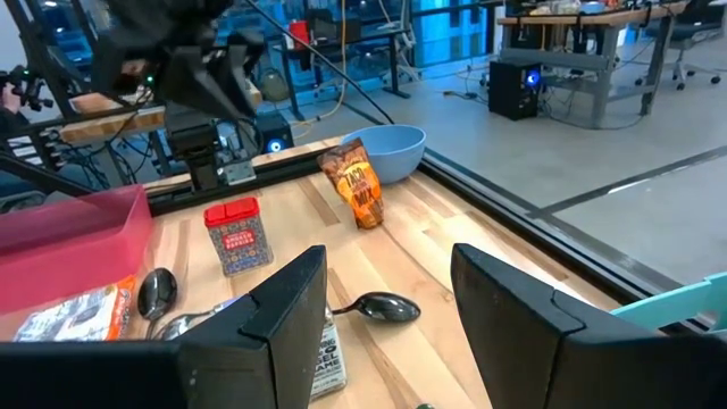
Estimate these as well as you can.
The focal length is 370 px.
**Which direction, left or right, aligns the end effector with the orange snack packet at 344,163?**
Left.

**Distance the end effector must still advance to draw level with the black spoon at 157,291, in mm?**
265 mm.

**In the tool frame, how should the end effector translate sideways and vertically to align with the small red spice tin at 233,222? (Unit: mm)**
Left by 166 mm and down by 124 mm.

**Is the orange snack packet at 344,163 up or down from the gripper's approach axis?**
Down.

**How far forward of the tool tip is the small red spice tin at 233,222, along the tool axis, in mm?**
311 mm.

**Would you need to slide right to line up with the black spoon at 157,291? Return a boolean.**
False

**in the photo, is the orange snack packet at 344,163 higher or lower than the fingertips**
Higher.

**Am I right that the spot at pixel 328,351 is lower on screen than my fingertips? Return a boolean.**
True.

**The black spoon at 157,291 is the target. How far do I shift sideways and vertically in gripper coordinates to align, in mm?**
Left by 248 mm and down by 192 mm.

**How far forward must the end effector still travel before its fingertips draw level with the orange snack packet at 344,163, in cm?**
40.0 cm.

